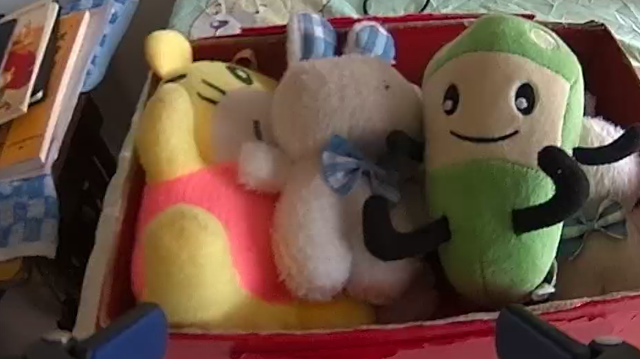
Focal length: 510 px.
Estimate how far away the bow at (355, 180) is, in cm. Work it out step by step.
Real size: about 1.8 cm
Opposite edges: (345, 194), (370, 161)
Size in pixels = sqrt((370 - 345)^2 + (194 - 161)^2) = 41 px
Distance from the camera = focal length * real size / size in pixels = 510 * 1.8 / 41 = 22.4 cm
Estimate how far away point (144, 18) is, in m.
0.721
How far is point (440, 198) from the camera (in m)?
0.209
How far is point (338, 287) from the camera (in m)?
0.211
